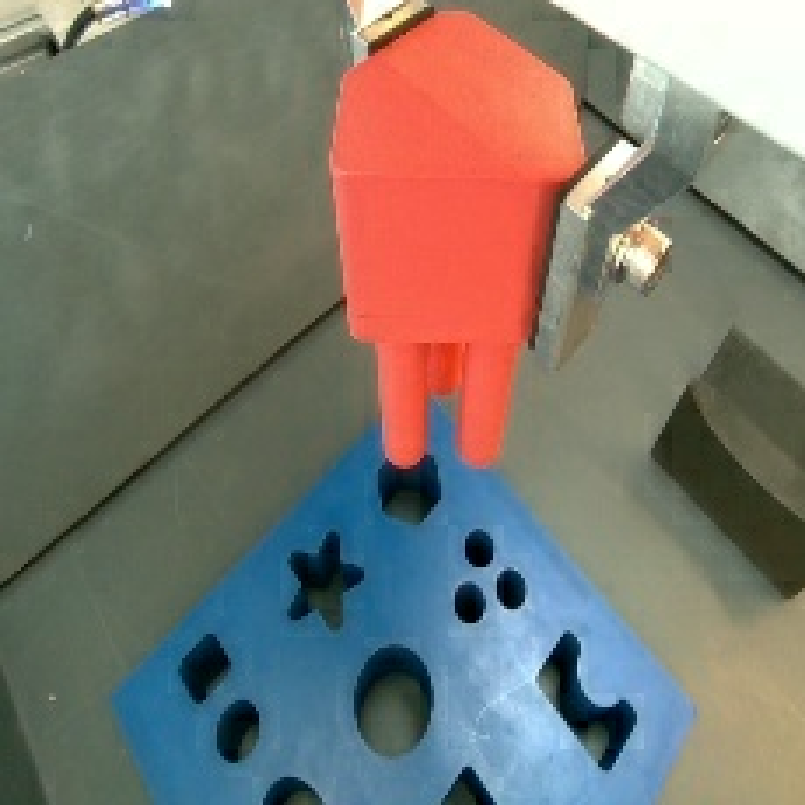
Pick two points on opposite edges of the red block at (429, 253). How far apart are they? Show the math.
True span ≈ 4.8 cm
Edges: (340, 263), (542, 241)
Span in pixels = √((542 - 340)² + (263 - 241)²) = 203 px
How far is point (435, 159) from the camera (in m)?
0.12
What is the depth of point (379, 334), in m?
0.14
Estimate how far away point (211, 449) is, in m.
0.42
